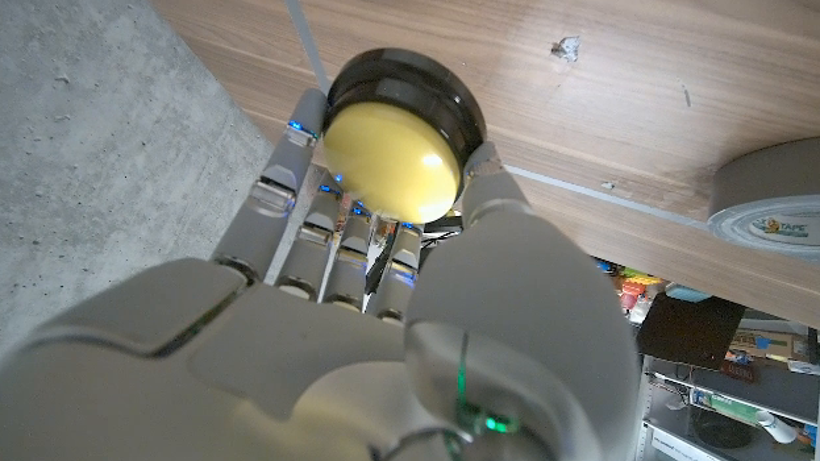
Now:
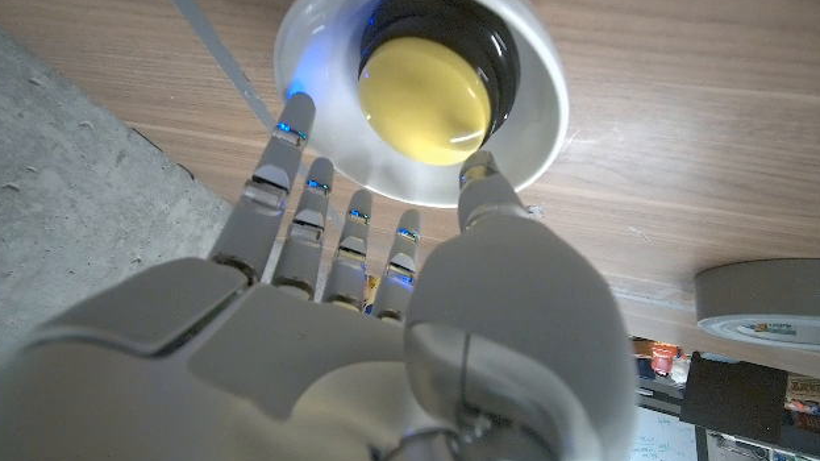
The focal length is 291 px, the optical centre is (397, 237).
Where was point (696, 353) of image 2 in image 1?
[661, 294]
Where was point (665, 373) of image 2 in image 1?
[626, 311]
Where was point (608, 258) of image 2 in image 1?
[630, 140]
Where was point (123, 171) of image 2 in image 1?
out of view
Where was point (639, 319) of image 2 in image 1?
[628, 238]
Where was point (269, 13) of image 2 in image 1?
out of view
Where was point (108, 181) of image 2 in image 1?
out of view
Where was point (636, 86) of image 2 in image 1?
out of view
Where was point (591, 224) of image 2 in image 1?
[632, 75]
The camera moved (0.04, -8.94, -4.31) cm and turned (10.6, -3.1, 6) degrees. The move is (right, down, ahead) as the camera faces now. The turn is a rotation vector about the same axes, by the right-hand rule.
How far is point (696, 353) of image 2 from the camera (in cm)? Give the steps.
In image 1: (661, 294)
Lens distortion: small, but non-square pixels can throw off triangulation
Depth by eye ≈ 90.0 cm
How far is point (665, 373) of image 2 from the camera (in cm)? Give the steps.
In image 1: (626, 311)
Lens distortion: small, but non-square pixels can throw off triangulation
Depth by eye ≈ 97.8 cm
